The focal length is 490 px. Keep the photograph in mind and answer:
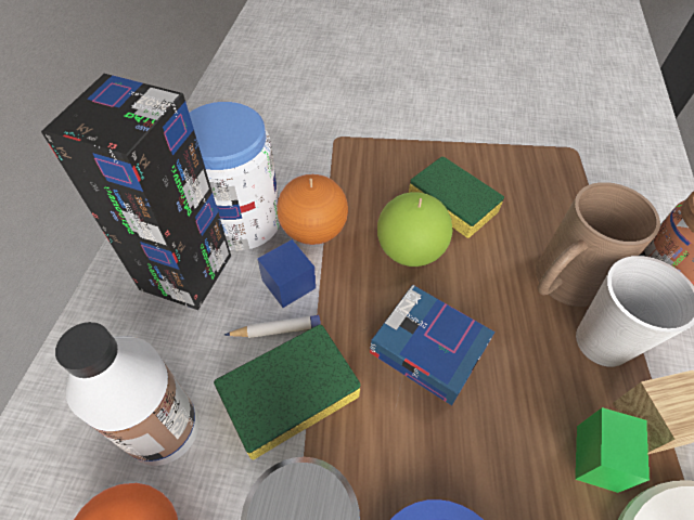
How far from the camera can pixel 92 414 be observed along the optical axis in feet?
0.995

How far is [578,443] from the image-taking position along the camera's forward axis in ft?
1.344

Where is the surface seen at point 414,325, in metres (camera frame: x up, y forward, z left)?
(-0.059, 0.443, -0.061)

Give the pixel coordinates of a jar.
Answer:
[239, 171]

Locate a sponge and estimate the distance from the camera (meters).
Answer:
(459, 194), 0.540 meters

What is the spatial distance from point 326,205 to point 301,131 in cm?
19.4

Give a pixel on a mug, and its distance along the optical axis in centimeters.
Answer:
(592, 248), 42.5 centimeters

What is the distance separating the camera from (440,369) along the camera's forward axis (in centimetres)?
41.9

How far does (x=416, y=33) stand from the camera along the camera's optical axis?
0.773 m

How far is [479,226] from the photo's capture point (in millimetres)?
540

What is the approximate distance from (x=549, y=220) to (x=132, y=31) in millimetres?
2378

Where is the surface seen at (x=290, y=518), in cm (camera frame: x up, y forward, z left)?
(-14.1, 26.9, 3.1)

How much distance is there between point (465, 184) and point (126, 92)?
1.156 feet

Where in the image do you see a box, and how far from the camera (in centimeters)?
[144,184], 34.2 centimeters

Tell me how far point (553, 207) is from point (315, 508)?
438mm

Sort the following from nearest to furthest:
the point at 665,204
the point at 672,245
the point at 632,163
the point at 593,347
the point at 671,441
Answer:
1. the point at 671,441
2. the point at 672,245
3. the point at 593,347
4. the point at 665,204
5. the point at 632,163

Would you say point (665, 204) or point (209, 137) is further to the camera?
point (665, 204)

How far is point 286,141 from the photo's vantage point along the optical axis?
0.624 meters

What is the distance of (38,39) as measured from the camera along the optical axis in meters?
2.260

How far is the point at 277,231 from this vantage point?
54.0 cm
